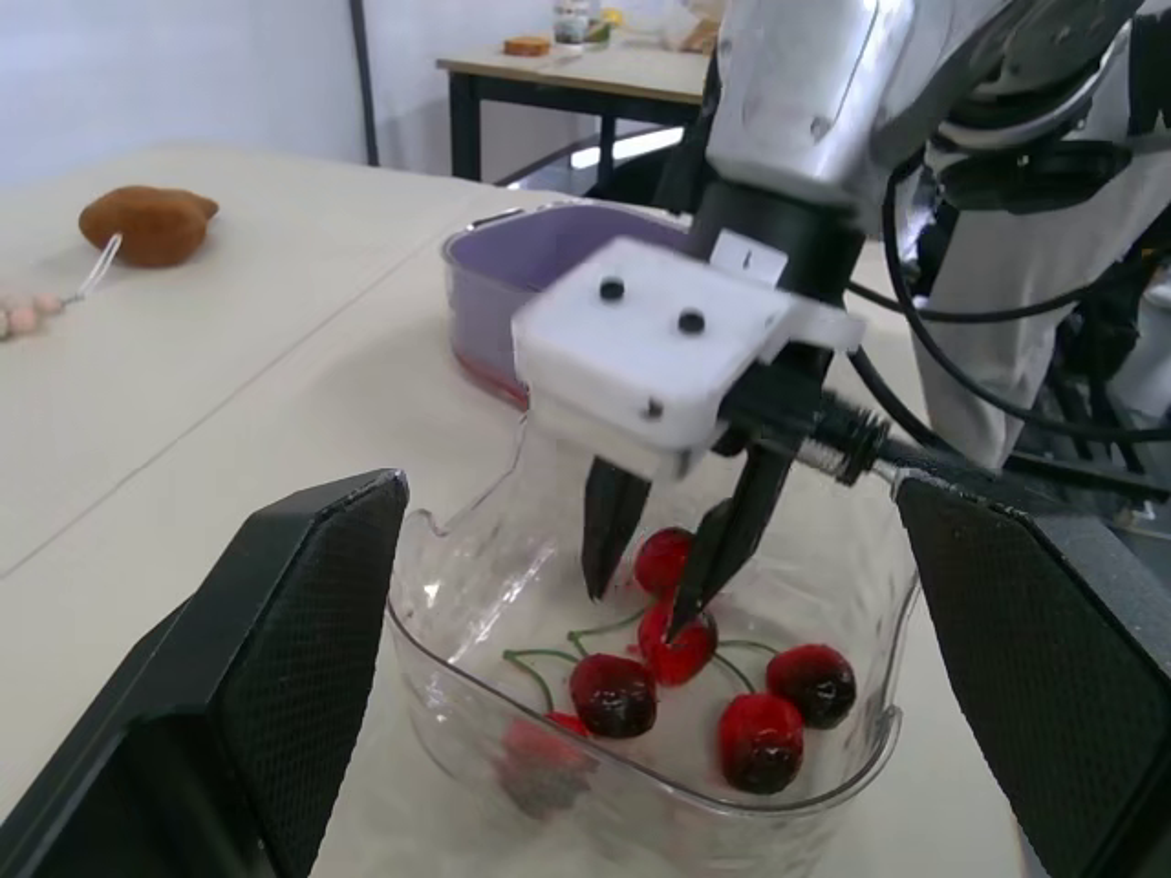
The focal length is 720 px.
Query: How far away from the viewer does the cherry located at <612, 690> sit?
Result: 23.2 cm
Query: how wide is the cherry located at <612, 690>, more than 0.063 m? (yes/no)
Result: no
